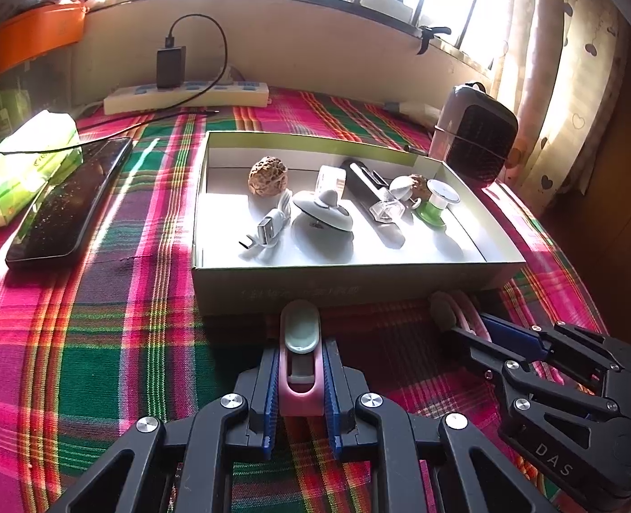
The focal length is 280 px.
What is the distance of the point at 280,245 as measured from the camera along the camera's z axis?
0.569 feet

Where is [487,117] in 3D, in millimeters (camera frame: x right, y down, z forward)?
(218, -178, 269)

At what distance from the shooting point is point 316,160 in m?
0.240

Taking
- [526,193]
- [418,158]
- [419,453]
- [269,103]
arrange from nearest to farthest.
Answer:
[419,453], [418,158], [269,103], [526,193]

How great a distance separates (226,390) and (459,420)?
95mm

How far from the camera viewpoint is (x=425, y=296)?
0.171 m

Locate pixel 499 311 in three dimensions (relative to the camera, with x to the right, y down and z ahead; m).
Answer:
(0.151, 0.042, 0.188)

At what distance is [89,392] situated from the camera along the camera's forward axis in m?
0.085

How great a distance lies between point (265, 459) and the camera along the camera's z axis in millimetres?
61

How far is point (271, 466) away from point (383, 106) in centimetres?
64.1

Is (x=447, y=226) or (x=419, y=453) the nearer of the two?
(x=419, y=453)

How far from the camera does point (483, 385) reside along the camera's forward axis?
5.45 inches

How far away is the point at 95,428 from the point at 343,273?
0.453ft

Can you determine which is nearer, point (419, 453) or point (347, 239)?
point (419, 453)

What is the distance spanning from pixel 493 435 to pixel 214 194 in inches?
9.87

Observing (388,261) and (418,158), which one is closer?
(388,261)

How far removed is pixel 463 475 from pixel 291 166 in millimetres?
241

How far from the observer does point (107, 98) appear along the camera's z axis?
0.278 meters

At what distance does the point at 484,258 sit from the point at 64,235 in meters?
0.338

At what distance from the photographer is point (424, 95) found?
540 millimetres

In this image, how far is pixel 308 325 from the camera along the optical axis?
0.375 ft

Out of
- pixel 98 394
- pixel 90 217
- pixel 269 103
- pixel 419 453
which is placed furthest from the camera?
pixel 269 103

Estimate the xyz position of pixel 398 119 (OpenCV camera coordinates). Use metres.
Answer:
(0.170, -0.280, 0.501)
